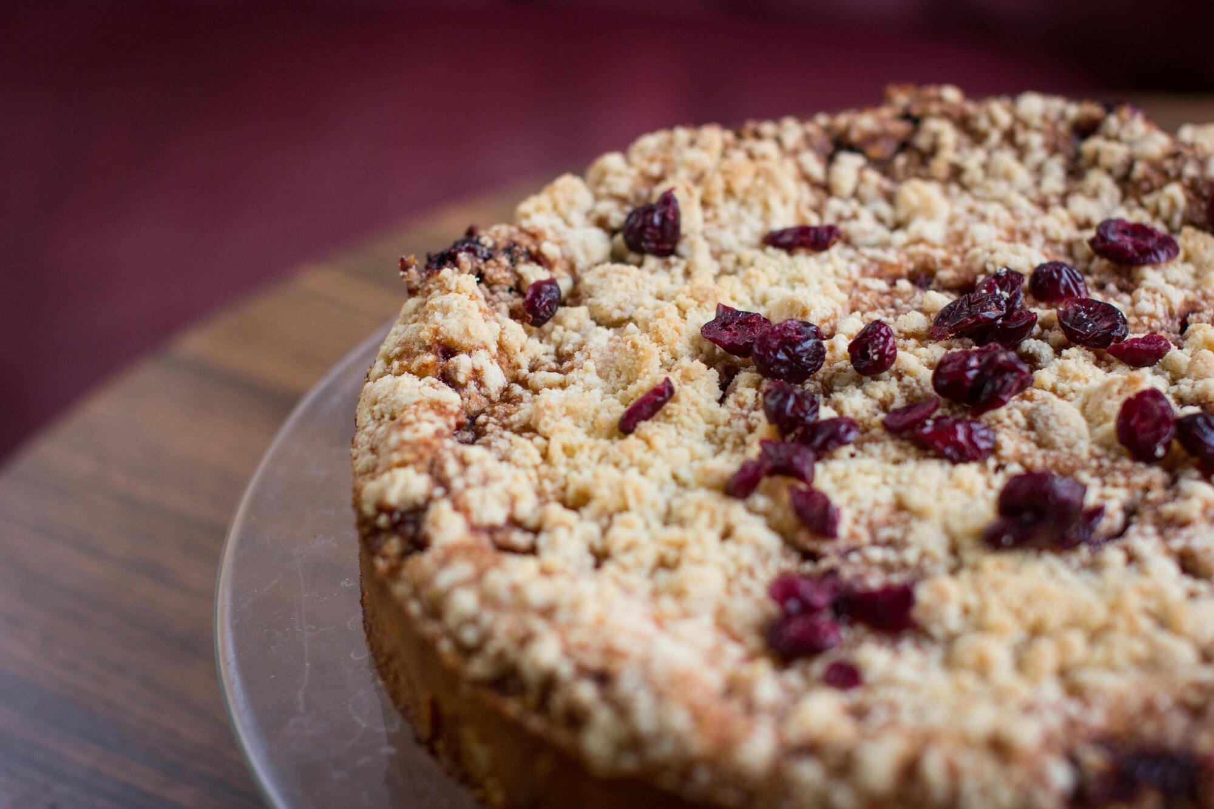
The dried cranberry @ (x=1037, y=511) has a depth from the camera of 12.2 inches.
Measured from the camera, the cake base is 11.7 inches away.
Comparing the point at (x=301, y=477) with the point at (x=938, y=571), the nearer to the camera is the point at (x=938, y=571).
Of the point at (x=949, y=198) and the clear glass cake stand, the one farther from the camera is the point at (x=949, y=198).
